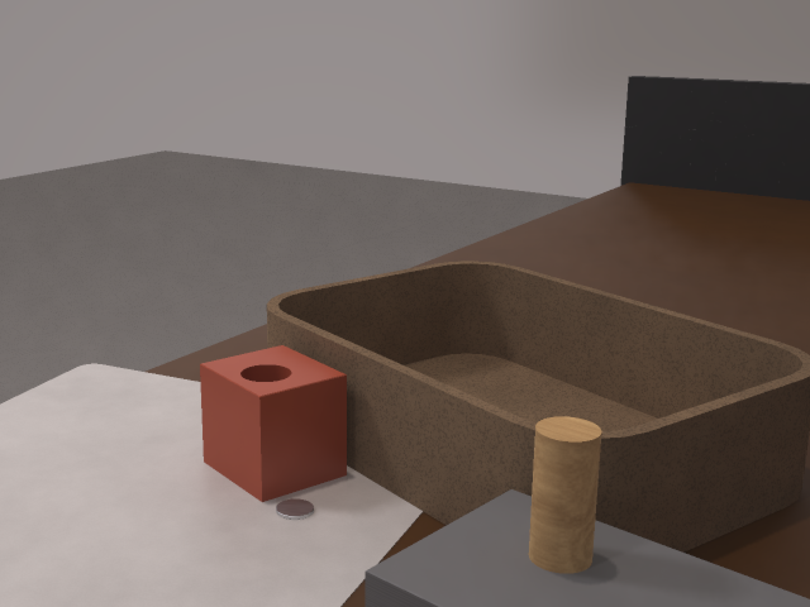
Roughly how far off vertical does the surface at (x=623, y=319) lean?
0°.
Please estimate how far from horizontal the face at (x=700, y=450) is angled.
90°.
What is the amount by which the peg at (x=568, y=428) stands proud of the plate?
5 cm.
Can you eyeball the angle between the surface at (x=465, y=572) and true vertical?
90°.
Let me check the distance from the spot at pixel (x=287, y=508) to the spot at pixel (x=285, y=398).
6 cm.
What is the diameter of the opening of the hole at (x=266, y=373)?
3 cm.
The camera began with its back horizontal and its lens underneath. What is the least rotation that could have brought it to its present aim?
74°.
